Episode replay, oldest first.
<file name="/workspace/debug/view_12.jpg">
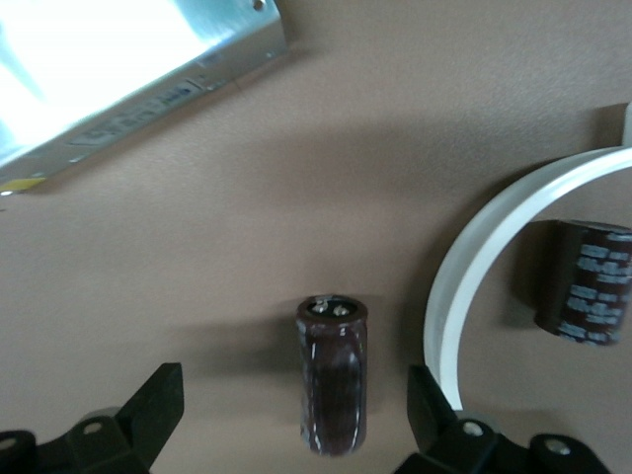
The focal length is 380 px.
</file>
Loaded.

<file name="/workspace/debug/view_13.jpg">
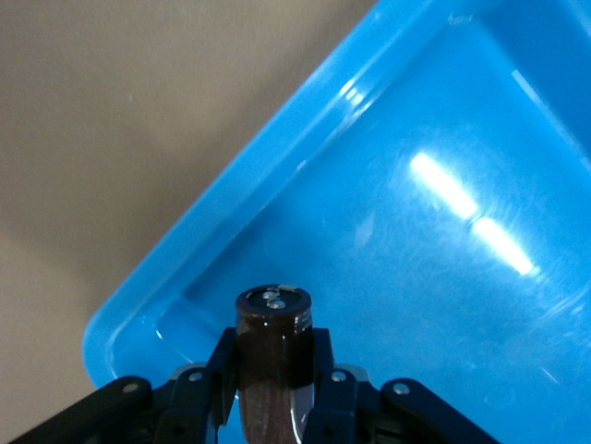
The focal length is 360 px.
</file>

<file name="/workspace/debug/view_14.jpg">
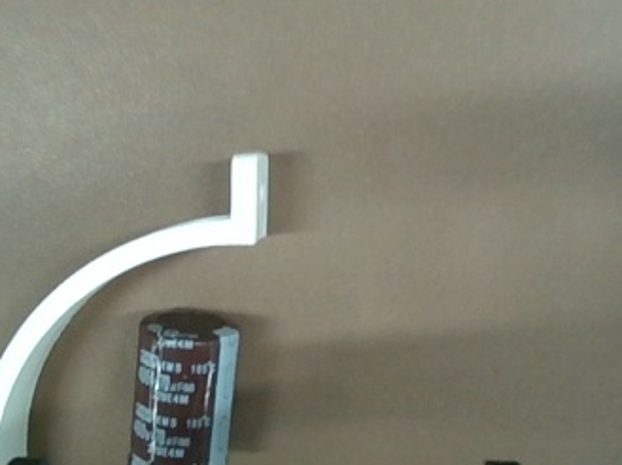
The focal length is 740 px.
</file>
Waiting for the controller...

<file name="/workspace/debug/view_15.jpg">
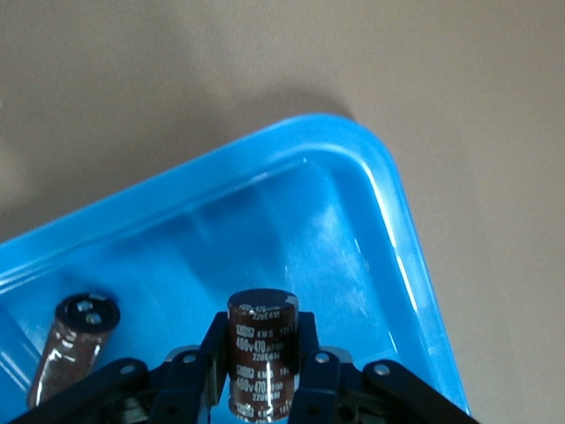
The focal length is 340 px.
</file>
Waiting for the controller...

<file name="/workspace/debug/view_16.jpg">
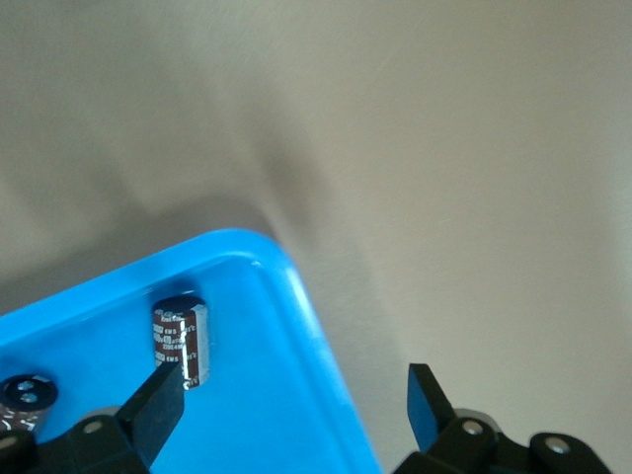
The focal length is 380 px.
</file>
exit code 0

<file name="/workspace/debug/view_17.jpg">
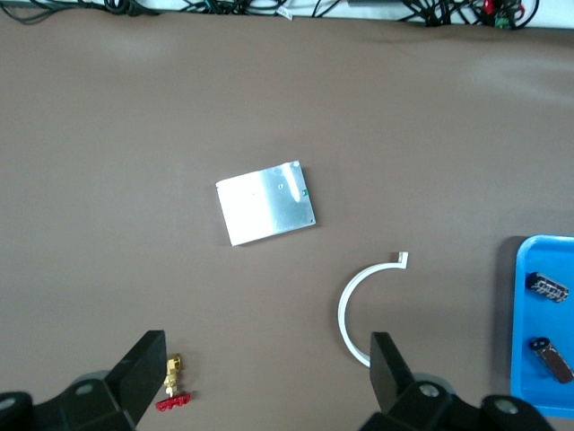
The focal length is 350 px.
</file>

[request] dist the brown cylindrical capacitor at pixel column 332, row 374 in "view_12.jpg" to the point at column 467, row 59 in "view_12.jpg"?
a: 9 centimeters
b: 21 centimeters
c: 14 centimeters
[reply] c
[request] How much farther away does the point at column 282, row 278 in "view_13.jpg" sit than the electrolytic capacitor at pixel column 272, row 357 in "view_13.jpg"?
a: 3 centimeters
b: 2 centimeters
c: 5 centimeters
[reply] c
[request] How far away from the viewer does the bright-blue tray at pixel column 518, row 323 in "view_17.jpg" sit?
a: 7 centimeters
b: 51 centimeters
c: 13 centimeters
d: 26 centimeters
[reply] b
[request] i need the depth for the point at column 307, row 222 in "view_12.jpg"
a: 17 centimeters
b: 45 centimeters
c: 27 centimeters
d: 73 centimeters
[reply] a
